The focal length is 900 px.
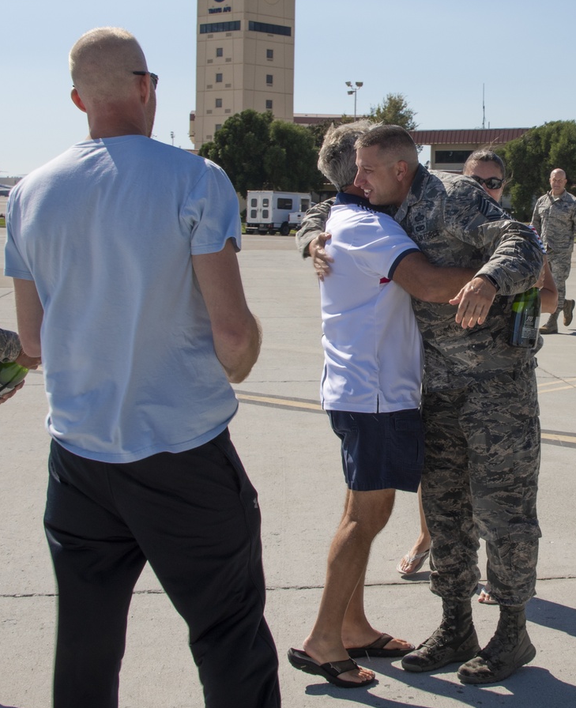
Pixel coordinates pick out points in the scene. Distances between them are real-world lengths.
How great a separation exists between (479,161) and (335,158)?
2242 millimetres

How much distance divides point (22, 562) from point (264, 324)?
810 cm

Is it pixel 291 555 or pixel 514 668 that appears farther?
pixel 291 555

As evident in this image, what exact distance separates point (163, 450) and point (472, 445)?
55.8 inches

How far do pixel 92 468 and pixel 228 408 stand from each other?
37 centimetres

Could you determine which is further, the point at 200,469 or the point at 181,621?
the point at 181,621

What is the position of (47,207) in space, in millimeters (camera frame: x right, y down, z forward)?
(-591, -359, 2190)

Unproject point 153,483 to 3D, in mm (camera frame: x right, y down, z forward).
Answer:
(-324, 311, 2192)

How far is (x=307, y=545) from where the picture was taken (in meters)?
4.36

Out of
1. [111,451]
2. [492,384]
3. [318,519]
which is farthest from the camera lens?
[318,519]

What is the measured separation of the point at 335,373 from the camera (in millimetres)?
3327

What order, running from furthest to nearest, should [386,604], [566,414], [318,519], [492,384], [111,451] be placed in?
[566,414] > [318,519] > [386,604] > [492,384] > [111,451]

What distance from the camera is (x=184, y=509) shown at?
7.20ft

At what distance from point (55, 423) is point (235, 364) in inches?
19.5

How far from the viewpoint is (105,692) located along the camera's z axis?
7.69ft

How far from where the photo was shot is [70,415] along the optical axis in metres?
2.27

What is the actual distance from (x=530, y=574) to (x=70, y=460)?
178 centimetres

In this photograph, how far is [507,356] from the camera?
10.6ft

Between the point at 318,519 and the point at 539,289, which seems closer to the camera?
the point at 539,289

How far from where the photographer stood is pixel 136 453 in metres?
2.17

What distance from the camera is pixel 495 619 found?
3736 millimetres

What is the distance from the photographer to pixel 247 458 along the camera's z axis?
578cm

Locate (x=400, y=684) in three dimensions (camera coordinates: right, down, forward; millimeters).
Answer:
(396, 1159, 3246)
